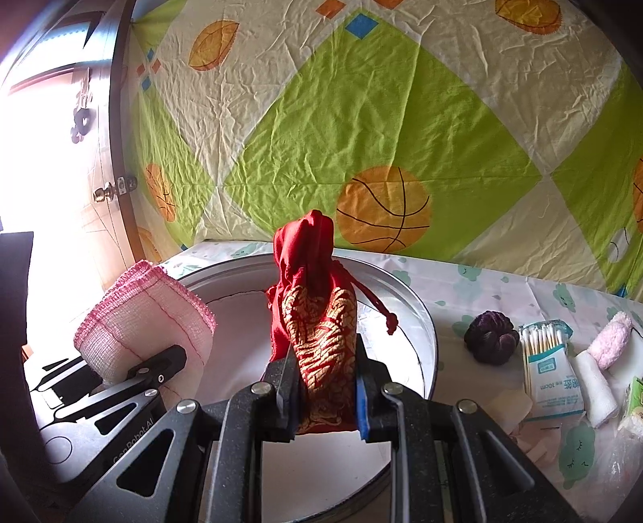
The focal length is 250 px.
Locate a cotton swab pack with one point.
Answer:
[548,366]

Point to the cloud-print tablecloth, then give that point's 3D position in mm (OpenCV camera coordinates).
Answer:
[482,289], at (221, 18, 295)

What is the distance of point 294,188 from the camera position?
381mm

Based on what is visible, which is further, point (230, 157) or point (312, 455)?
point (230, 157)

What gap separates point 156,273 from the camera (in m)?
0.155

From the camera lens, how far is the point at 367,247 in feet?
1.325

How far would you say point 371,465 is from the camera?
120 mm

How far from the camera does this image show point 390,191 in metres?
0.326

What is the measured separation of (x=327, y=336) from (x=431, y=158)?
29.2 cm

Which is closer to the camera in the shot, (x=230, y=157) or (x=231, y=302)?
(x=231, y=302)

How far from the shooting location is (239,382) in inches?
7.55

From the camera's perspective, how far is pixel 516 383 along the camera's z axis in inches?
6.19

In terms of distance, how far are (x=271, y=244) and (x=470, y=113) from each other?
42.2 centimetres

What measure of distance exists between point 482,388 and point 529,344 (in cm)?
7.0

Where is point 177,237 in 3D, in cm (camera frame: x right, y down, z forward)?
(-41.8, -11.3, 60.7)

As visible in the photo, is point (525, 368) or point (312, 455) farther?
point (525, 368)

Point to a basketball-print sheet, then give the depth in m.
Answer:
[361,141], 0.301 m

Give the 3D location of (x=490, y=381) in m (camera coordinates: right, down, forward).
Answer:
(0.147, 0.092, 0.169)

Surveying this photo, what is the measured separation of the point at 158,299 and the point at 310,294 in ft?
0.391

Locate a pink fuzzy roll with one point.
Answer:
(611, 340)

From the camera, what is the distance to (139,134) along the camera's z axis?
1.472 ft

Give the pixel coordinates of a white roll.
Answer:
(594, 390)
